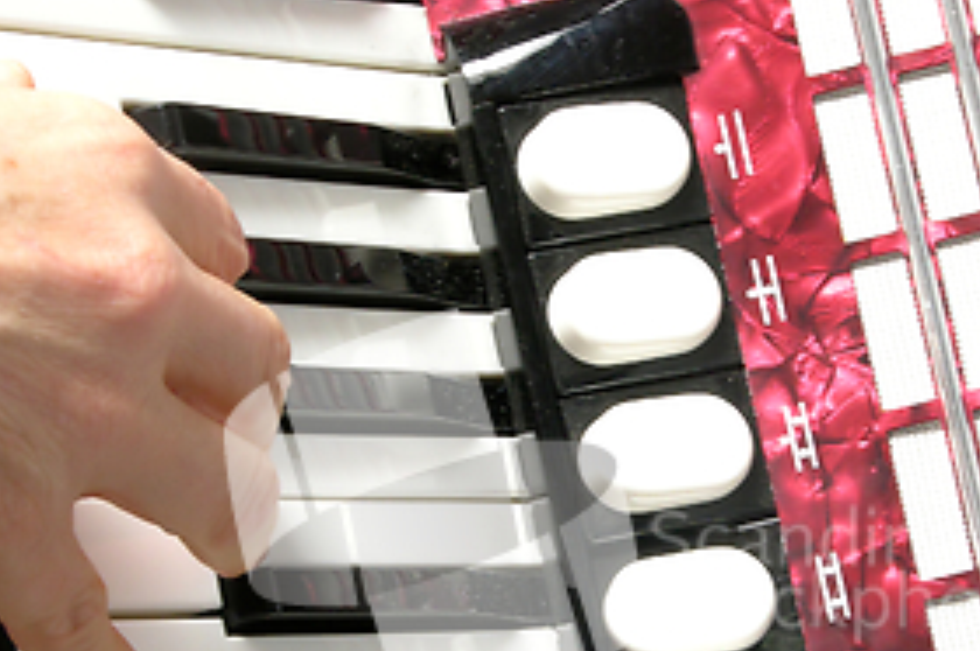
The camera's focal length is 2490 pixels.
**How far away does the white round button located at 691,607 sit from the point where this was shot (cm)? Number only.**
39.8

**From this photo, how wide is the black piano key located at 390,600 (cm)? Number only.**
1.0

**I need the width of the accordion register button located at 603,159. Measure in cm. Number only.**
1.9

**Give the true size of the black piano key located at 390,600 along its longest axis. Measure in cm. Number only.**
5.5

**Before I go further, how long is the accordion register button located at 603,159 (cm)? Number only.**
2.8

